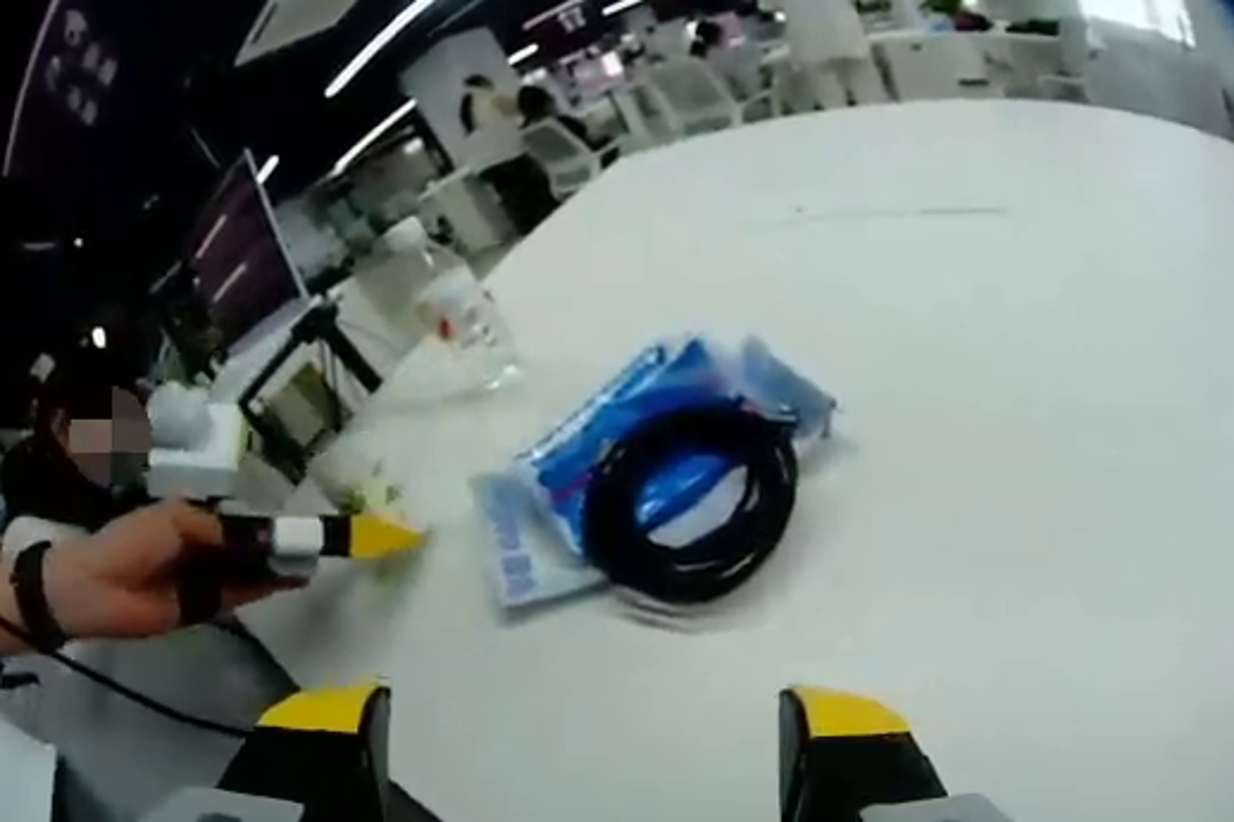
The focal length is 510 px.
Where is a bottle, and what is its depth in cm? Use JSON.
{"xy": [456, 306], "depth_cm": 41.8}
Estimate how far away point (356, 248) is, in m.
4.658
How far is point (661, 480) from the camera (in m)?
0.269
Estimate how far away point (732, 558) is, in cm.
21.6
